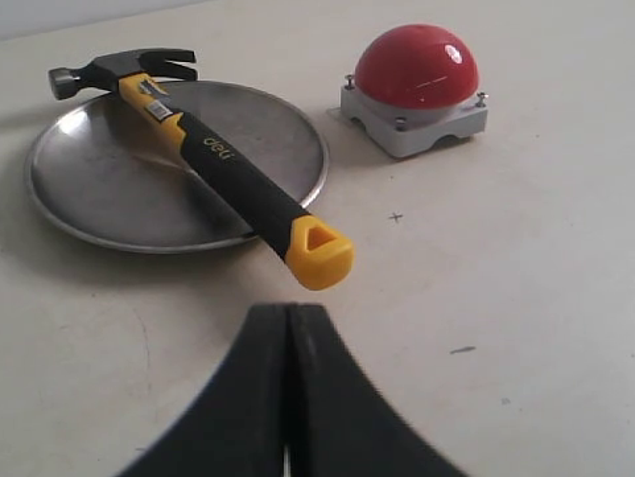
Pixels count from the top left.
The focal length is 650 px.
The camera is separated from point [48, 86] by 53.1 cm.
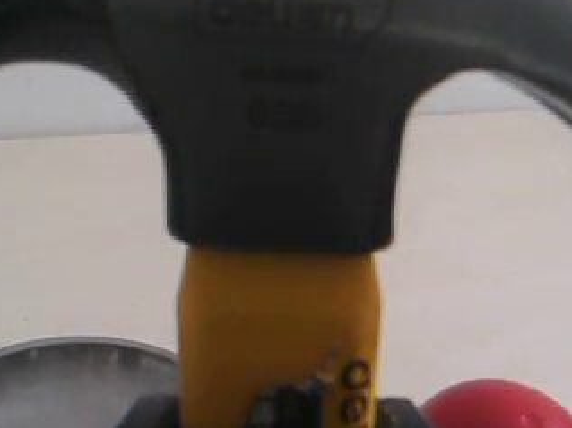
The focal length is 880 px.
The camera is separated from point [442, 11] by 8.7 cm.
